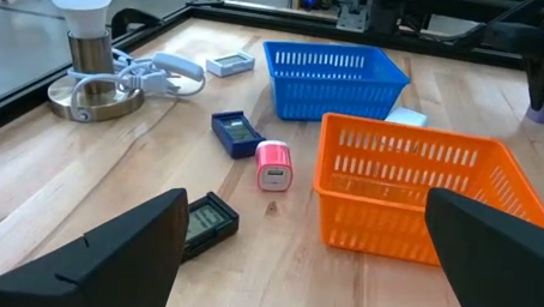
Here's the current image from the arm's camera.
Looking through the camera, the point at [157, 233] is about 3.4 in away.
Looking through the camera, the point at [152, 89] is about 15.8 in away.
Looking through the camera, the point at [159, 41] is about 24.2 in away.
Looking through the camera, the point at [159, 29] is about 24.7 in away.
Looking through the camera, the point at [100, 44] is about 15.3 in away.
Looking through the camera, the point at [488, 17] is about 34.8 in away.
